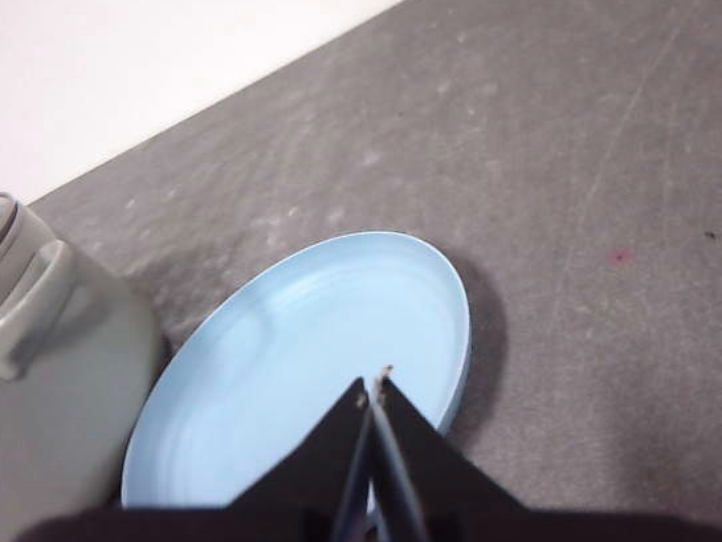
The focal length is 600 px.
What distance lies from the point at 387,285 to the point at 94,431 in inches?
6.79

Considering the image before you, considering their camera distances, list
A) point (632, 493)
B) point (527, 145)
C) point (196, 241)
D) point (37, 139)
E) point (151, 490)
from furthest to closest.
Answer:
point (37, 139) → point (196, 241) → point (527, 145) → point (151, 490) → point (632, 493)

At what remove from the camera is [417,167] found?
42.2 cm

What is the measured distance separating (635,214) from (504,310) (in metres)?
0.078

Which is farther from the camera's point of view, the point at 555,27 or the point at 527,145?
the point at 555,27

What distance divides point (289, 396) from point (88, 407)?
103 millimetres

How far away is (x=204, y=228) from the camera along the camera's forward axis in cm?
54.5

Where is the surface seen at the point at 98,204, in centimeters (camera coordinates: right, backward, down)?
(-33.7, -78.0, -8.5)

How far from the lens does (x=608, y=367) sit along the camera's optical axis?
0.237 metres

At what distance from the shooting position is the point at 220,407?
0.345 metres

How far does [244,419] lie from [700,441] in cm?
22.1

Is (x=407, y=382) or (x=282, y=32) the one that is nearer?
(x=407, y=382)

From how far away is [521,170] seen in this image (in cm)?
35.5

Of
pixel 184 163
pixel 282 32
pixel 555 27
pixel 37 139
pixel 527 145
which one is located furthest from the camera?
pixel 37 139

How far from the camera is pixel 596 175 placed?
31.8 cm

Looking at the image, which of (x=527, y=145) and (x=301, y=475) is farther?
(x=527, y=145)

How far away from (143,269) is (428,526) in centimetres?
52.4

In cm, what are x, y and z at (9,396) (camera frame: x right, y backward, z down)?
(-16.5, -28.5, 5.9)

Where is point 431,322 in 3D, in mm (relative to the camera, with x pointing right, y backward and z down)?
(35, -300, 26)

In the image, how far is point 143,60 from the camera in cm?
81.1

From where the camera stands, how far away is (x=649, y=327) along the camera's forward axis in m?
0.239

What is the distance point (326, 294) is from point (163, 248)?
26.0 centimetres

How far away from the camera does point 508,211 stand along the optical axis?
337mm
